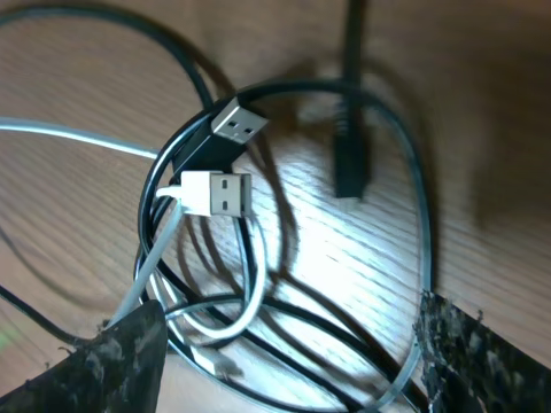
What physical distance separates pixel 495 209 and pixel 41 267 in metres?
0.230

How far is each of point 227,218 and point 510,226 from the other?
0.100 metres

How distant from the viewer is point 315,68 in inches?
4.81

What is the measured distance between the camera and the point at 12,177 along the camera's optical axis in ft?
0.672

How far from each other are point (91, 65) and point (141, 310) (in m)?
0.123

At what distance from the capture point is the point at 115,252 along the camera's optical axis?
187mm

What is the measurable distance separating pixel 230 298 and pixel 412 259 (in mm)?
78

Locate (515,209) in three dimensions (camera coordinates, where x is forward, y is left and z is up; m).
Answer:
(0.109, -0.072, -0.001)

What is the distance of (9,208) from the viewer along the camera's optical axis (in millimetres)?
213

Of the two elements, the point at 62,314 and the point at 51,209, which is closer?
the point at 51,209

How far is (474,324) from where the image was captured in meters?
0.073

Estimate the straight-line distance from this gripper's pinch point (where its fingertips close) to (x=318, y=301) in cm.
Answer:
5.3

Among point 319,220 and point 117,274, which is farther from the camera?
point 117,274

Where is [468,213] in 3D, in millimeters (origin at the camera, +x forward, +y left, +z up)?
(115, -61, -2)

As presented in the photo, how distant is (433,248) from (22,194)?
8.22 inches

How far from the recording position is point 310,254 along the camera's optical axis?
0.464ft

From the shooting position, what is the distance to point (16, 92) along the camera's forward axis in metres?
0.185

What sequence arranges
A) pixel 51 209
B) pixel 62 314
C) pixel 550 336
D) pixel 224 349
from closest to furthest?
pixel 550 336 < pixel 224 349 < pixel 51 209 < pixel 62 314

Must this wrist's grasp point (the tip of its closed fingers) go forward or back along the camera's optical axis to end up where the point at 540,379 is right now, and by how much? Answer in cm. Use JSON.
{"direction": "back", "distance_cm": 3.8}

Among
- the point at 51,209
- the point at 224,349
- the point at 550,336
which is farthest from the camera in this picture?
the point at 51,209

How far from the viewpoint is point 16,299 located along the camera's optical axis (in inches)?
9.35

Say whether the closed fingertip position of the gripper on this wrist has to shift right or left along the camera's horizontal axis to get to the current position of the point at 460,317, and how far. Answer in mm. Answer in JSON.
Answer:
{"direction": "right", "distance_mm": 37}

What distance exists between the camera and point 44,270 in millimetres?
216

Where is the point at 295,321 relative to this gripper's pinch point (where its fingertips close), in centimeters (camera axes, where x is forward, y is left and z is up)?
(5.8, -0.6, -1.3)

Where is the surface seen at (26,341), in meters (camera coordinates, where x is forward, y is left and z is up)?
(0.246, 0.163, -0.088)

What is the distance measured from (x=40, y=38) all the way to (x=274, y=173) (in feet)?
0.416

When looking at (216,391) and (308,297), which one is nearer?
(308,297)
